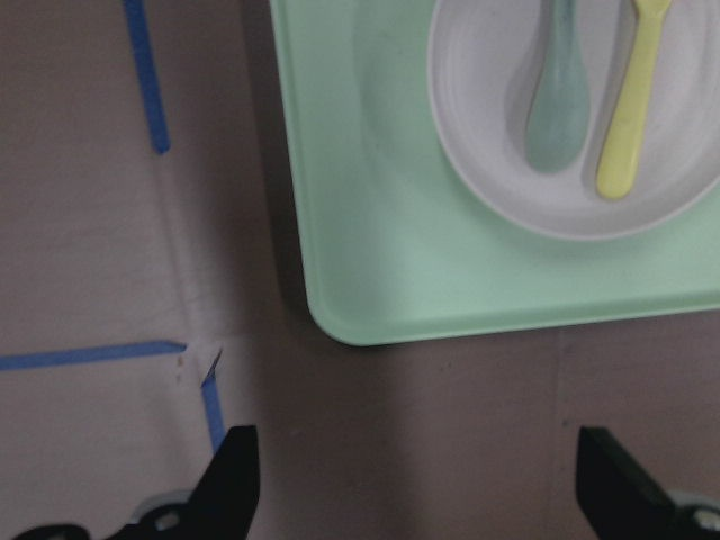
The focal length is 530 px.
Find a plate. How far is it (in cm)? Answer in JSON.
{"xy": [486, 45], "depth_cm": 30.8}
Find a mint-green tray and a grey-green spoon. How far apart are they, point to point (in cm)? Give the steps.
Mint-green tray: at (408, 259), depth ≈ 34.1 cm
Grey-green spoon: at (556, 134), depth ≈ 32.8 cm
Gap in the image plane ≈ 12.0 cm
Depth gap = 34.1 − 32.8 = 1.3 cm
Distance = √(gap in the image plane² + depth gap²) = √(12.0² + 1.3²) = 12.1 cm
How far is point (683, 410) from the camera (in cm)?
40.5
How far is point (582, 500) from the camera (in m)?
0.133
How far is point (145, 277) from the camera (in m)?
0.323
